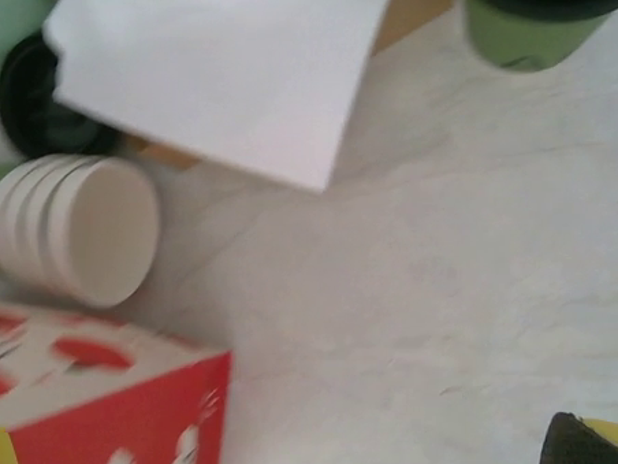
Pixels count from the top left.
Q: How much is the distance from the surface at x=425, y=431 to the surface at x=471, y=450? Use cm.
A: Straight line: 2.7 cm.
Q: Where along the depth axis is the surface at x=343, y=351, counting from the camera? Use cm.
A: Roughly 33.2 cm.
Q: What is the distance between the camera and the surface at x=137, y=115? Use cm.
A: 30.3 cm, roughly.
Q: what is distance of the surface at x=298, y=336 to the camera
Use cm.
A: Depth: 33.9 cm.
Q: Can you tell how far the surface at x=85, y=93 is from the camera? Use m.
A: Looks like 0.307 m.
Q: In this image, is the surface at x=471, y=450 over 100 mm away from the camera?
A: yes
